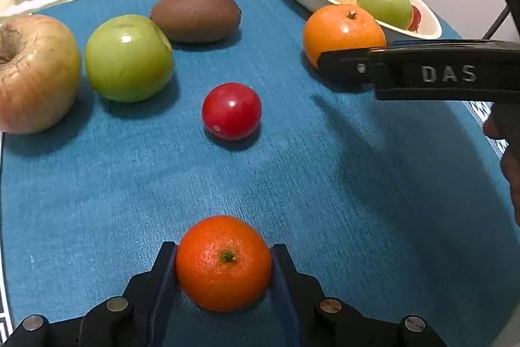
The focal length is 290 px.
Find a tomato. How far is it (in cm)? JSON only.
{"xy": [230, 113], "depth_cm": 14.0}
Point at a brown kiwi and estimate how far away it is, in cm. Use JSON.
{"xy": [196, 14], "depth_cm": 17.5}
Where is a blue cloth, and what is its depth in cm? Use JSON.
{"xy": [386, 200], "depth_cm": 15.0}
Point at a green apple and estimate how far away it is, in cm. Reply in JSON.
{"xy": [129, 56], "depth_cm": 13.1}
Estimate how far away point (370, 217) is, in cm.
14.4
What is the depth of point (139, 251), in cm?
12.7
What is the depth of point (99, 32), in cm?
13.1
